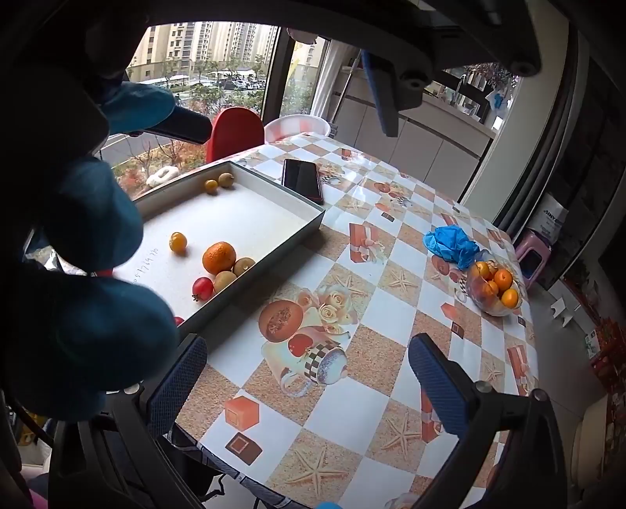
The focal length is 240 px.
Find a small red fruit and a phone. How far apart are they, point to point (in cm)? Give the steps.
Small red fruit: pixel (203, 285), depth ≈ 22.1 cm
Phone: pixel (301, 177), depth ≈ 45.4 cm
Offset in the image plane ≈ 21.5 cm
Depth offset = 45.4 - 22.1 = 23.3 cm
Distance = √(offset in the image plane² + depth offset²) = √(21.5² + 23.3²) = 31.7 cm
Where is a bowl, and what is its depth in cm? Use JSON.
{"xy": [479, 290], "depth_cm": 31.1}
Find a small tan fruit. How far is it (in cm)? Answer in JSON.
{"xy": [242, 264], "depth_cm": 24.9}
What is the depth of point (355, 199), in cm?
45.8
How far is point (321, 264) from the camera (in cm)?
31.3
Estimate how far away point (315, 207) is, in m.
0.347
